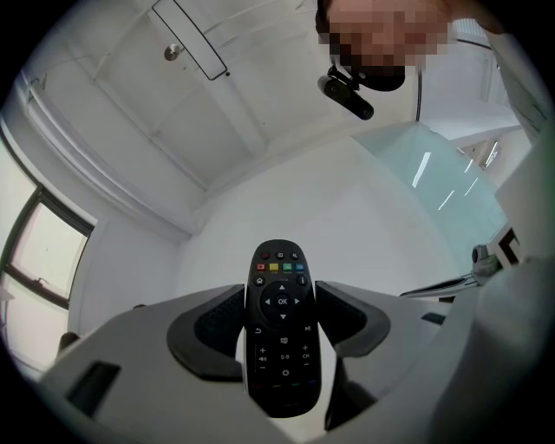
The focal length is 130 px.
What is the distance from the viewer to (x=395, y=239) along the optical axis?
1.895 ft

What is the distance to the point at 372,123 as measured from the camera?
4.689 feet

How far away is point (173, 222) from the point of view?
121.8cm

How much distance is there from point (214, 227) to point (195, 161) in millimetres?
1430

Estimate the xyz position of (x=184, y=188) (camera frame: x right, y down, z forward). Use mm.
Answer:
(-1463, -512, 1750)

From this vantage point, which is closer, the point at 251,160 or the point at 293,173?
the point at 293,173

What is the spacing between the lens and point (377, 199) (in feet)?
2.40

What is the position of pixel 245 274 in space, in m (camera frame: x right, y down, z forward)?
(-0.232, 0.377, 0.878)

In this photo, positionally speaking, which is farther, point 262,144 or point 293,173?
point 262,144

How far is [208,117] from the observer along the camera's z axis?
1.44 meters

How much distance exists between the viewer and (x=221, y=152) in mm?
1894

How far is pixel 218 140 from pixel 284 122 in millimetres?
1067

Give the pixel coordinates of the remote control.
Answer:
(282, 334)

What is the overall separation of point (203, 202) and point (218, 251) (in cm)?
130.9

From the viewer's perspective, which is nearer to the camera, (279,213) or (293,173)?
(279,213)

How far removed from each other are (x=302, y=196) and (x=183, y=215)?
5.357 feet

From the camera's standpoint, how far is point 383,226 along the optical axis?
2.106ft

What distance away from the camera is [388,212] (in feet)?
2.17
